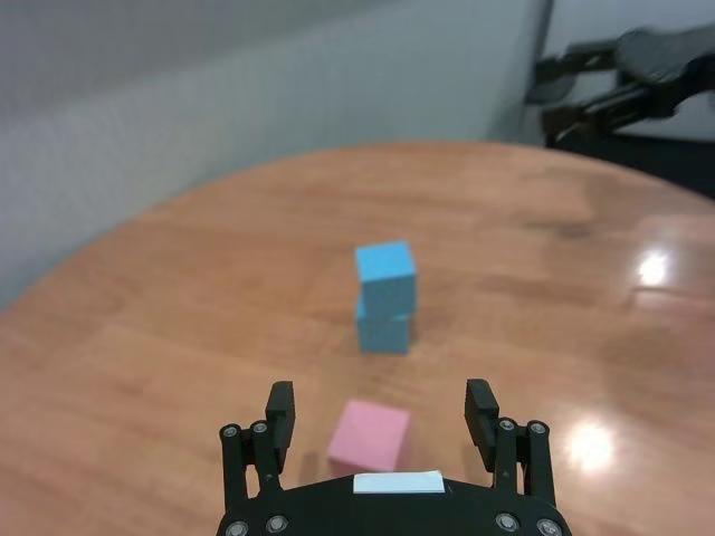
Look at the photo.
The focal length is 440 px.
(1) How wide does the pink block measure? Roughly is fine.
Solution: 3 cm
